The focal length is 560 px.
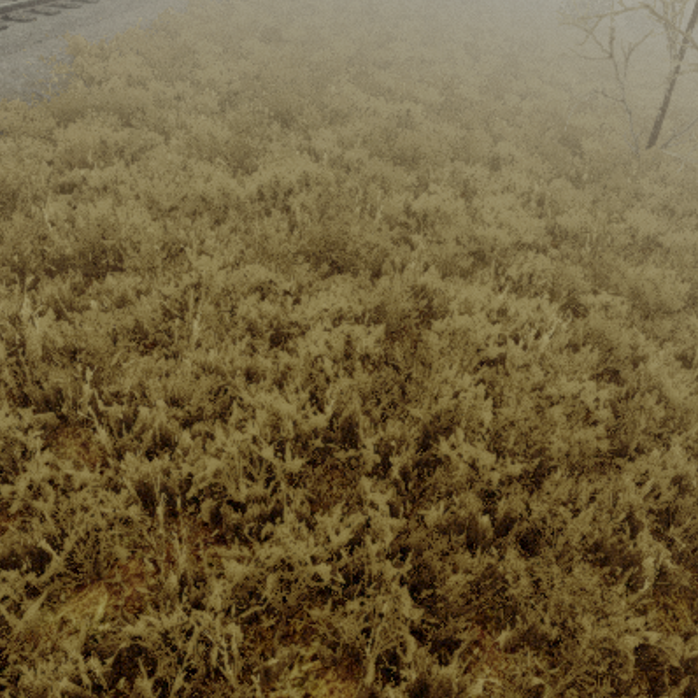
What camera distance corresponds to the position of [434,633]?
122 inches

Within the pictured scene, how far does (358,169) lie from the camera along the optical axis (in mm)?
7877

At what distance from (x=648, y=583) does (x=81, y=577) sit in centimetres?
305

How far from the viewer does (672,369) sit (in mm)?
4793

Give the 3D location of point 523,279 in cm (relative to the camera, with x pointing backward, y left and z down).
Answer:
(-576, -187, -75)

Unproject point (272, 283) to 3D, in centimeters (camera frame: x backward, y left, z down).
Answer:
(-526, 68, -64)

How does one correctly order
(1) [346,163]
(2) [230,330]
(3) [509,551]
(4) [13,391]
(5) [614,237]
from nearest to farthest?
(3) [509,551] < (4) [13,391] < (2) [230,330] < (5) [614,237] < (1) [346,163]

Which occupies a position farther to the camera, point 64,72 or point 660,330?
point 64,72

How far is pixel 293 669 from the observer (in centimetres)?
317

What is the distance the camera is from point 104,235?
5386mm

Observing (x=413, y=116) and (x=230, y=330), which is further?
(x=413, y=116)

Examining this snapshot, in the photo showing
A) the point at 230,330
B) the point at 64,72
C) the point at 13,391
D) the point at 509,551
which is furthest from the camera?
the point at 64,72

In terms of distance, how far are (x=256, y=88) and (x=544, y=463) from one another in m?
8.64

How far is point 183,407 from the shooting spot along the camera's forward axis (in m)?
4.28

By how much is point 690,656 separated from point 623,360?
2526mm

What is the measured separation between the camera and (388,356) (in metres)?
4.84

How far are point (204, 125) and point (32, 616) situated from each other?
6.39m

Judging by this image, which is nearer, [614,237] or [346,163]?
[614,237]

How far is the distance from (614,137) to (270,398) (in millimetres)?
9525

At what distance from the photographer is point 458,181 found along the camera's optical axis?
803 cm

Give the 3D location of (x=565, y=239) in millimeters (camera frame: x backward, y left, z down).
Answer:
(-7251, -2973, -1507)

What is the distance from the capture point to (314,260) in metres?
5.66

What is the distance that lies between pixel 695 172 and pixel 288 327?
27.1 feet
